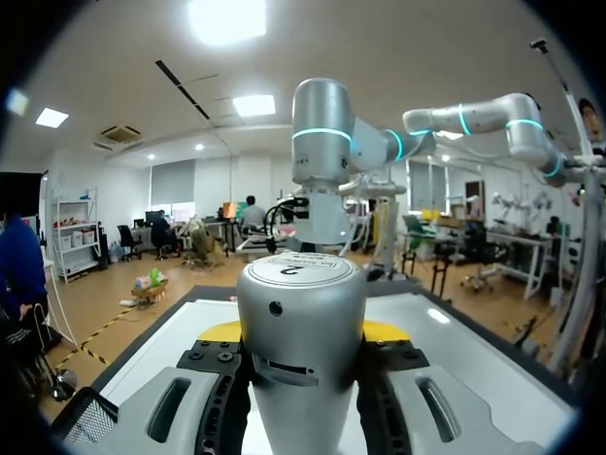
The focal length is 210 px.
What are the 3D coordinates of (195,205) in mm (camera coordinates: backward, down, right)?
(-4684, -569, -2707)

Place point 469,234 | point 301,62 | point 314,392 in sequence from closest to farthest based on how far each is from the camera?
1. point 314,392
2. point 301,62
3. point 469,234

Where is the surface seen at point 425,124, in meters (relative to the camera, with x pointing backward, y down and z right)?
(-0.498, -0.323, 0.378)

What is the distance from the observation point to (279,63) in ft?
5.730

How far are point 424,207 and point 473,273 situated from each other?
6.954 ft

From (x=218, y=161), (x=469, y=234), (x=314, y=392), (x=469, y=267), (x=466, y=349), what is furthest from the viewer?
(x=218, y=161)

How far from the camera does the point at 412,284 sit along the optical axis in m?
0.539

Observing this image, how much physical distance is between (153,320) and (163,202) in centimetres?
412.5

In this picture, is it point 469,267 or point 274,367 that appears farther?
point 469,267

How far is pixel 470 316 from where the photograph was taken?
1.368 m

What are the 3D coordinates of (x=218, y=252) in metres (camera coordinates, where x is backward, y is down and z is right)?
(-3.583, 0.451, -1.561)

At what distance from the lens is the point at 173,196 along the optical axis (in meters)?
4.580

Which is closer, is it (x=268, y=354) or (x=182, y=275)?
(x=268, y=354)

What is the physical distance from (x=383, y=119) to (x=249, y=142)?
2777mm

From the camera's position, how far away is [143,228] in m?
3.996

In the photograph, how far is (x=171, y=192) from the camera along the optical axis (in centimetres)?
456.4

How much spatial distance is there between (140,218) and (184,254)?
196.3 centimetres

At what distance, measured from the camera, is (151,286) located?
181.6cm

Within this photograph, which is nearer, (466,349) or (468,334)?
(466,349)

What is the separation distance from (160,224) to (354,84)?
4.583 metres

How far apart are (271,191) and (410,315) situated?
4.682m

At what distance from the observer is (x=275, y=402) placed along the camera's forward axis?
66 mm

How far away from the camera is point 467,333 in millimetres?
249
